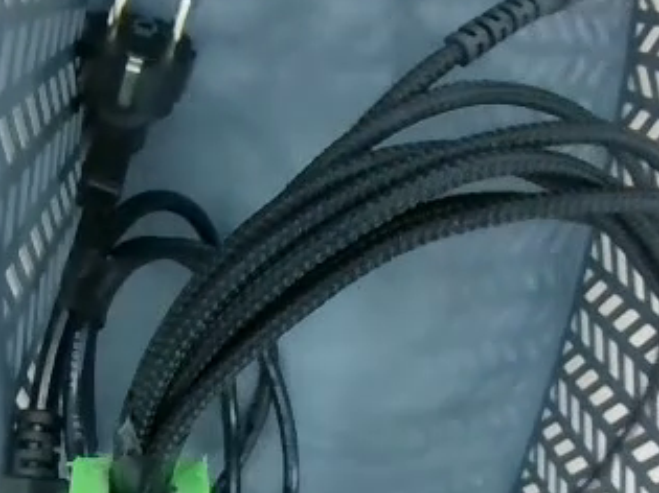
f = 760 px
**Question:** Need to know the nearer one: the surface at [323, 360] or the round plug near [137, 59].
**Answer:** the round plug near [137, 59]

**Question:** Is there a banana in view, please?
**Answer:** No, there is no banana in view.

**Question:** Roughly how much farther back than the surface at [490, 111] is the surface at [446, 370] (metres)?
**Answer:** Roughly 0.044 metres farther from the camera.

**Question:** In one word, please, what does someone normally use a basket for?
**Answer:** Storage

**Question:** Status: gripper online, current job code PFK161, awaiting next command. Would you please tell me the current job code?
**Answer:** The current job code is PFK161.

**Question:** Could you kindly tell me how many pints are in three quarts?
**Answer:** There are six pints in three quarts.

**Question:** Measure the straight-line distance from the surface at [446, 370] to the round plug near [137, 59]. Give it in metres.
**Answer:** Estimated: 0.185 metres.

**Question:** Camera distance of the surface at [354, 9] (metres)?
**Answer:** 0.259 metres, roughly.

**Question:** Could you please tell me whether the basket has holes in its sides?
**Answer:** Yes, the sides of the basket have a pattern of holes.

